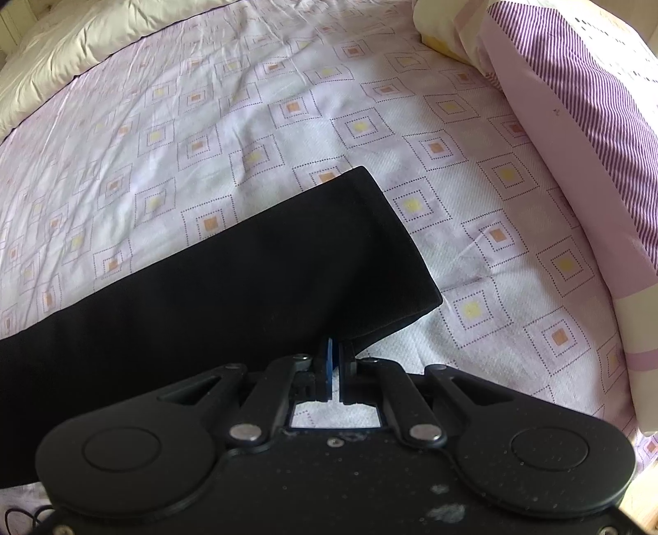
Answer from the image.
In camera coordinates, the spot at (175, 343) has a depth of 16.9 centimeters.
The distance between the camera and the spot at (420, 211) comes out to 19.1 centimeters.
The spot at (480, 39) has a depth from the camera of 19.5 centimeters.
Of the pair the spot at (131, 280) and the spot at (546, 322), the one farther out is the spot at (131, 280).
